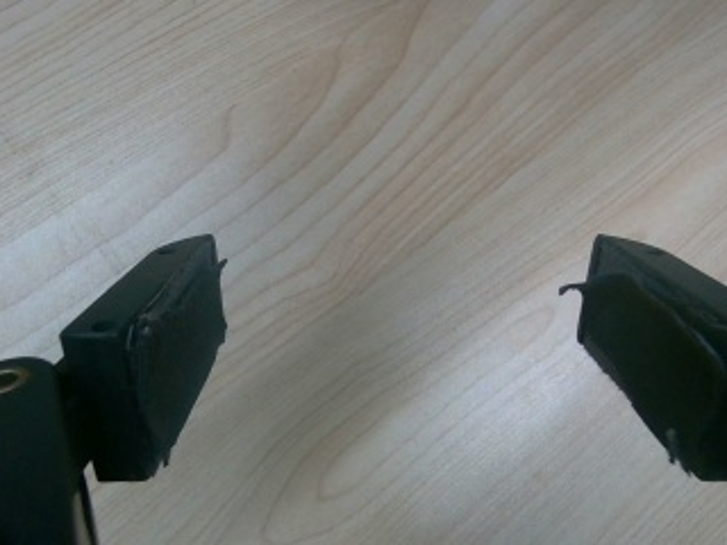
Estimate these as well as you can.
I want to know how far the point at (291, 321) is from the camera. 0.170 meters.
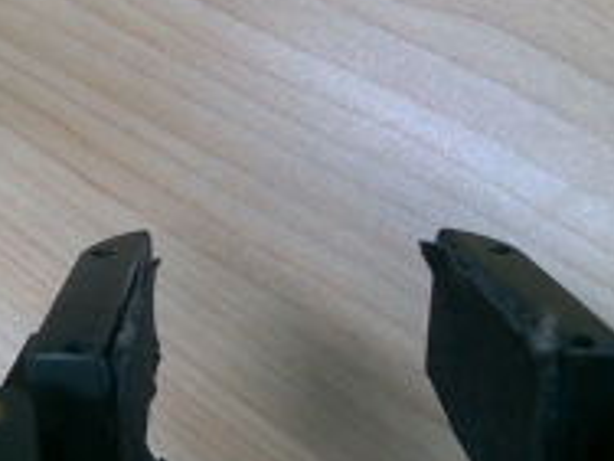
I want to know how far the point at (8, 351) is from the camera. 0.130 meters.
